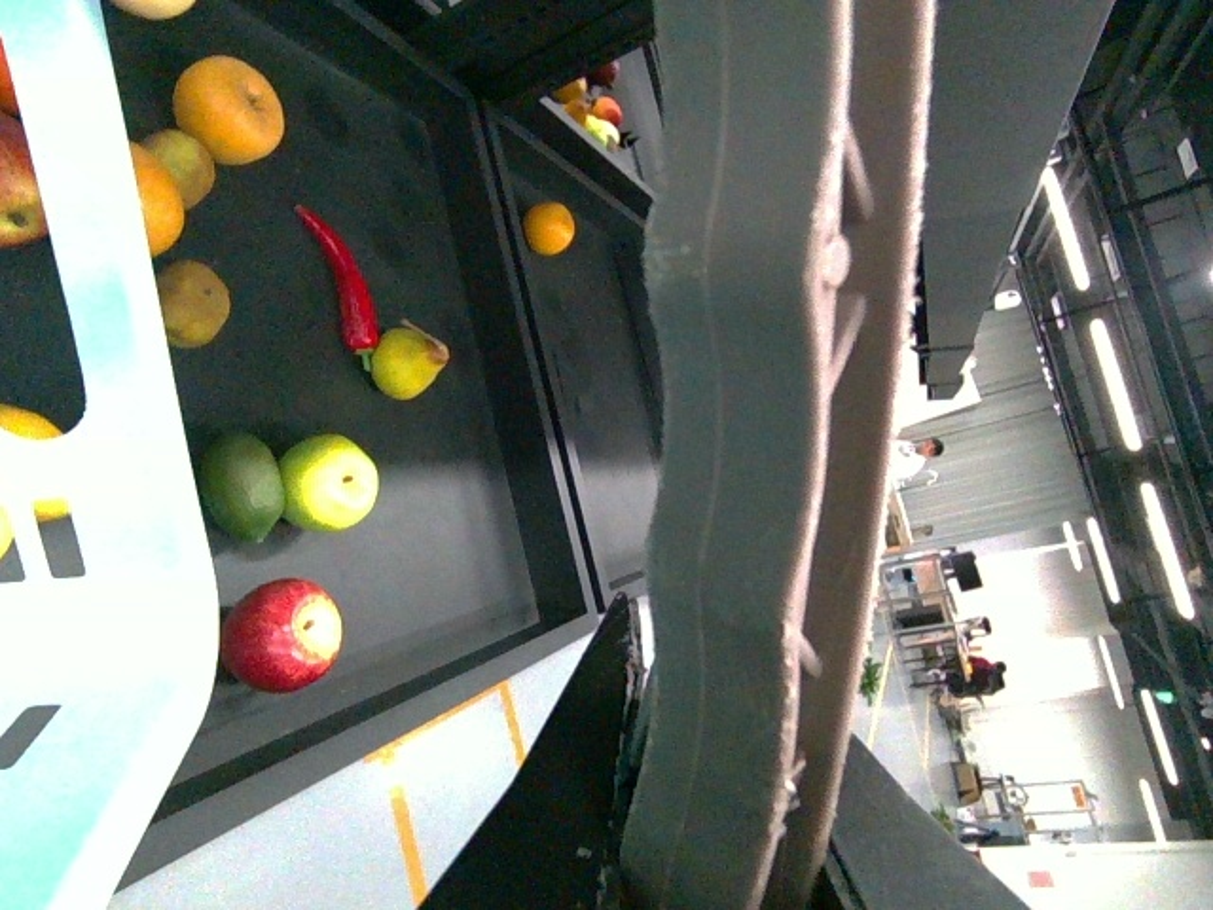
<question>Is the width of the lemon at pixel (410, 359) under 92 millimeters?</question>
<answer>yes</answer>
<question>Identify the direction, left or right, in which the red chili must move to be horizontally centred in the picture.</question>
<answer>right</answer>
